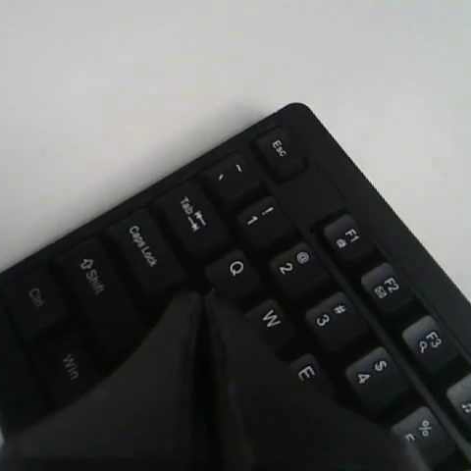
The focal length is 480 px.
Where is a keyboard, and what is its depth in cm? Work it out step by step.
Pixel: (271, 221)
Endpoints: (21, 261), (460, 293)
Apparent size = sqrt((460 - 21)**2 + (293 - 261)**2) = 440 px
True size ~ 14.0 cm
Distance from the camera = focal length * true size / apparent size = 480 * 14.0 / 440 = 15.3 cm
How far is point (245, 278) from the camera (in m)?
0.15
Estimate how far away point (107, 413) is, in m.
0.06
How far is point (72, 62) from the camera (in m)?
0.21
